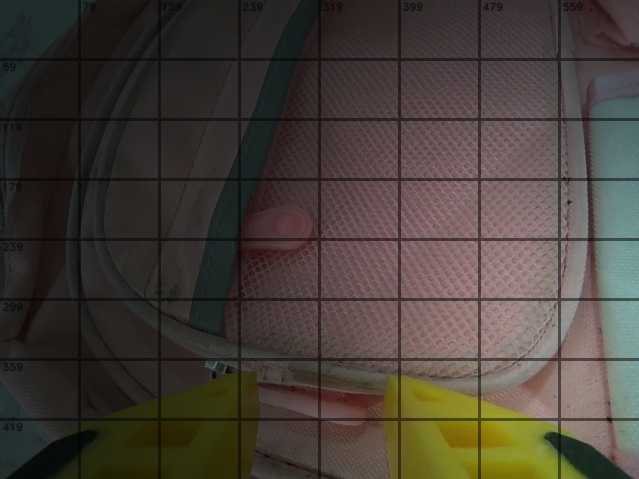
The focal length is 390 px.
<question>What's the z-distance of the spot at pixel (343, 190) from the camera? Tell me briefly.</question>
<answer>Roughly 13.0 centimetres from the viewpoint.</answer>
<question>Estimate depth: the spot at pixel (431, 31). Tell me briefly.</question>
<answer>About 15.2 centimetres.</answer>
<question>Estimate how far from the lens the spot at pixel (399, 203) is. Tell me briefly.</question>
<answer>Approximately 12.7 centimetres.</answer>
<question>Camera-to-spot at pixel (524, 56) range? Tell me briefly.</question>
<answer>14.7 centimetres or so.</answer>
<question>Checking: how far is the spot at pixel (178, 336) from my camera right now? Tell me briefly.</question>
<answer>Depth: 11.3 centimetres.</answer>
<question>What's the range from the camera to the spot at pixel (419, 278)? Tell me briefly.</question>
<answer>11.8 centimetres.</answer>
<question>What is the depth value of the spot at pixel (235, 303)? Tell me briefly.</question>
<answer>About 11.8 centimetres from the camera.</answer>
